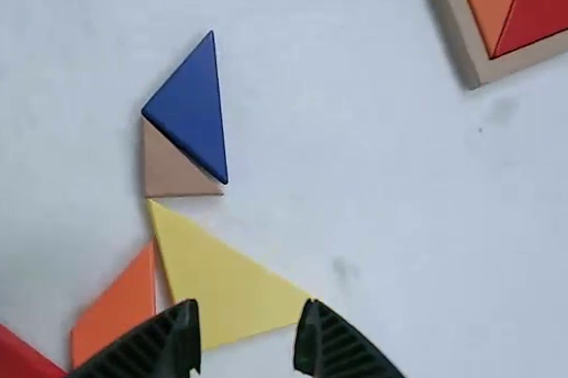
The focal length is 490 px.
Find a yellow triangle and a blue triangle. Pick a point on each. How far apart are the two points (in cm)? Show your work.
Yellow triangle: pixel (246, 301), depth ~ 20.5 cm
Blue triangle: pixel (182, 109), depth ~ 20.0 cm
Offset in the image plane ~ 8.3 cm
Depth offset = 20.5 - 20.0 = 0.5 cm
Straight-line distance = sqrt(offset in the image plane**2 + depth offset**2) = sqrt(8.3**2 + 0.5**2) = 8.3 cm
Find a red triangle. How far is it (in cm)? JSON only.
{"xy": [24, 374], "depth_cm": 19.4}
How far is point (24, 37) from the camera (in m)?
0.198
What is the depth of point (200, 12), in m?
0.207
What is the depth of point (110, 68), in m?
0.203
